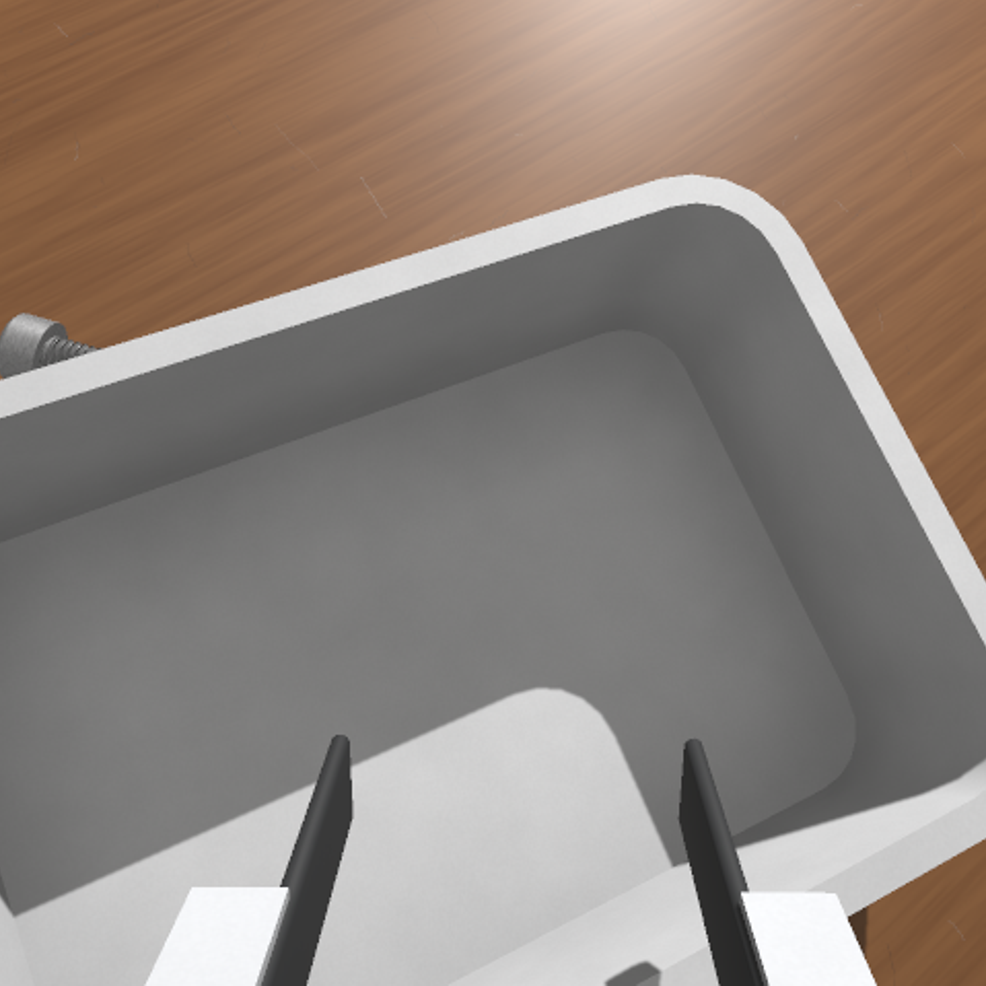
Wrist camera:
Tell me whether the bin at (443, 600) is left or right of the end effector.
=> Left for the bin at (443, 600).
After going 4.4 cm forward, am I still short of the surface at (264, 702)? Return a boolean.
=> True
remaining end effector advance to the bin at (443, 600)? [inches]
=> Around 3.3 in forward.
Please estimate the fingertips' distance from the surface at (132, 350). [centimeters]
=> Around 11.3 cm to the surface at (132, 350).
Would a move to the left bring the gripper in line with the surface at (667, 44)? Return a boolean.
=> False
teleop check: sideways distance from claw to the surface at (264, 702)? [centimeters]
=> About 6.5 cm to the left.
